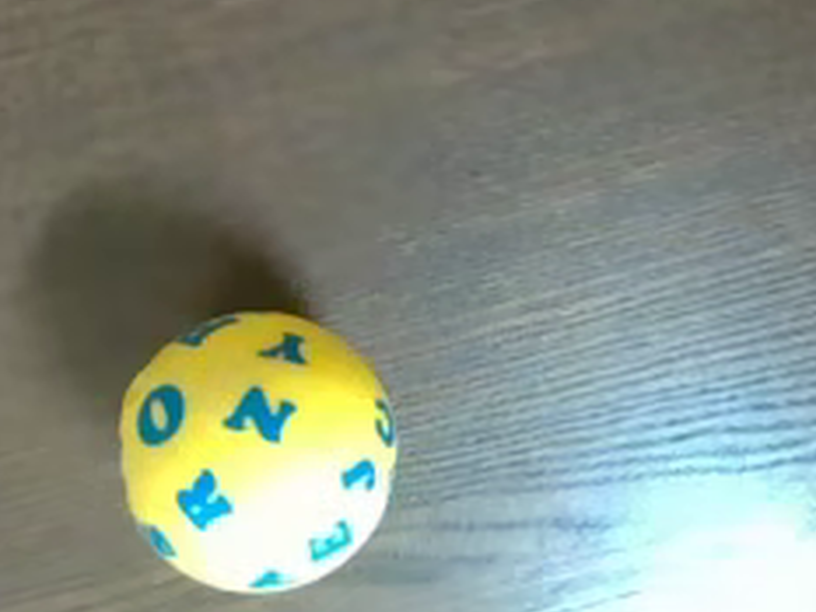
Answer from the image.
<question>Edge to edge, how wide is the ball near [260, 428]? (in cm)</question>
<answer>6 centimeters</answer>
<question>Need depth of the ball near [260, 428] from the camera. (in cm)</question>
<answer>25 centimeters</answer>
